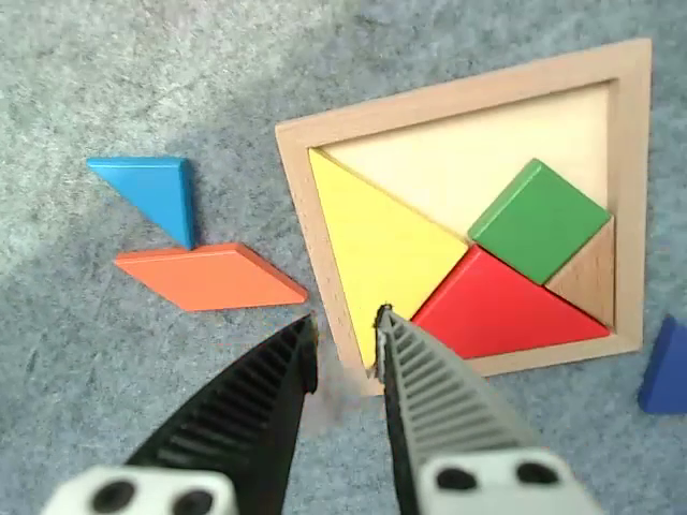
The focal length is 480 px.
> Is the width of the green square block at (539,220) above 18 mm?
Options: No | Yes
Yes
